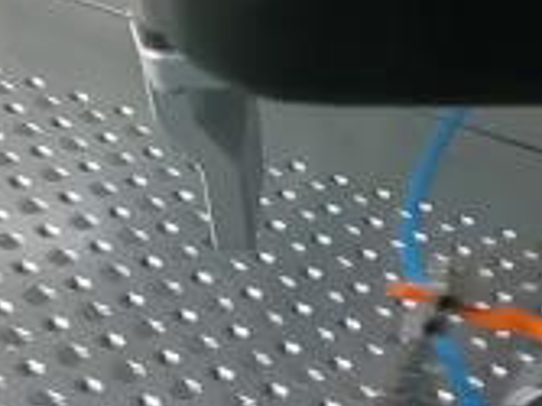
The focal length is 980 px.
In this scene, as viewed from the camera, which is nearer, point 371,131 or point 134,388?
point 134,388

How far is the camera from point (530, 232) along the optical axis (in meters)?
0.44

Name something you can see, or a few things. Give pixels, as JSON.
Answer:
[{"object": "orange-tabbed fork clip", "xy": [517, 319]}]

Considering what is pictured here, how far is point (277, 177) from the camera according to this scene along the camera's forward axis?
432mm

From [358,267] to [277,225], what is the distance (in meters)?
0.04

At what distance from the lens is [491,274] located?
0.41 meters

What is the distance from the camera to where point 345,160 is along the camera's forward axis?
1.467 ft

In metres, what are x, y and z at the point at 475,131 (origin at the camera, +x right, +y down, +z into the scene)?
(0.102, -0.036, 0.485)

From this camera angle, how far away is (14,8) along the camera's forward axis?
476 millimetres

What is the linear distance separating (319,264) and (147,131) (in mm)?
99

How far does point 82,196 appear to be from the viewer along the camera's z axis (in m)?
0.40

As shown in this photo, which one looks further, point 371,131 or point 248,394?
point 371,131

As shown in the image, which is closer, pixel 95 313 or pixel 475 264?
pixel 95 313

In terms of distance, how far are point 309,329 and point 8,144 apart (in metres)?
0.14

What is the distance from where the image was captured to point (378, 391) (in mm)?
359

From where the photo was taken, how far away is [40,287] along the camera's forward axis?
0.36 meters

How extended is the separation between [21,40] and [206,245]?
14.2 centimetres

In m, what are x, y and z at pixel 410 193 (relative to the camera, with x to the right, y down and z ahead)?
(0.063, -0.004, 0.441)
